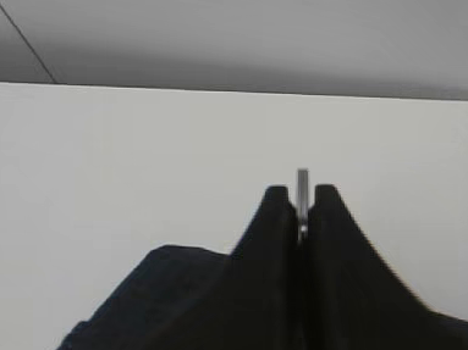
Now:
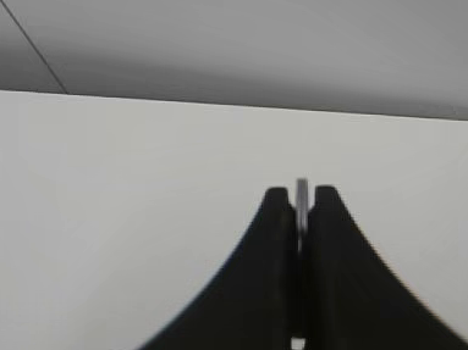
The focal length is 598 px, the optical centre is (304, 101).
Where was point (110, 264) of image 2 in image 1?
[112, 243]
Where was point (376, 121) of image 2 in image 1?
[360, 103]
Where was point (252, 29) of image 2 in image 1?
[240, 19]
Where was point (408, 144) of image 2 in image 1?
[391, 123]
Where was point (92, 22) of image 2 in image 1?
[84, 15]
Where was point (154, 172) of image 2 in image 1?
[150, 157]
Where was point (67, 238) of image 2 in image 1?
[70, 221]
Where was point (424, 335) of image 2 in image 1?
on the gripper
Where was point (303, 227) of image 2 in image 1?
on the gripper
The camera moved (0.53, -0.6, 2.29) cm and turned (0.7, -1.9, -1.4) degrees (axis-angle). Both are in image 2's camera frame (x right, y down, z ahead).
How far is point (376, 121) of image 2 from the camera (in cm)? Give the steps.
Match in image 1: (360, 103)
Lens distortion: small
Corrected for the turn = (360, 103) rotated by (-0.7, 1.9, 1.4) degrees = (380, 112)
Shift in y = 112 - 121 = -9 px, too small to triangulate
Estimated depth: about 40.9 cm
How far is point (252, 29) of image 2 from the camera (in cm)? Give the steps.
Match in image 1: (240, 19)
Lens distortion: small
Corrected for the turn = (240, 19) rotated by (-0.7, 1.9, 1.4) degrees = (262, 25)
Shift in x = 262 - 252 = 10 px
Pixels from centre = 262 - 304 = -42 px
Depth = (focal length * move right - pixels from centre * move ahead) / shift = (598 * 0.53 - (-42) * 2.29) / 10 = (316.94 - (-96.18)) / 10 = 413.12 / 10 = 41.3 cm
